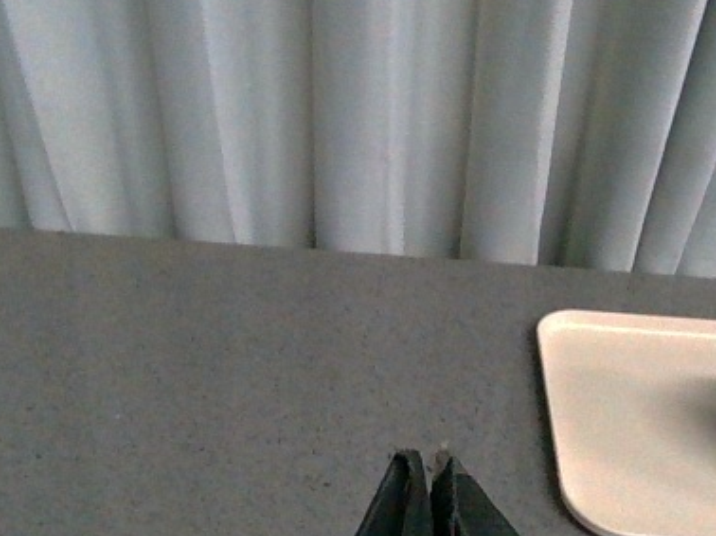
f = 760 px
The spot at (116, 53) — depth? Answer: 647 millimetres
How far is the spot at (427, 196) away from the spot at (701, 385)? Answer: 284 millimetres
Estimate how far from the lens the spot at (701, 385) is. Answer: 525 millimetres
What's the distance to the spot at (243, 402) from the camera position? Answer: 498 millimetres
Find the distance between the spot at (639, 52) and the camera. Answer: 578 millimetres
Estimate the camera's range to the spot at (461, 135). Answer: 663 millimetres
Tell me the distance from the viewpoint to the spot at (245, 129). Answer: 659 millimetres
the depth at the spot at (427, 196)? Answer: 690 millimetres
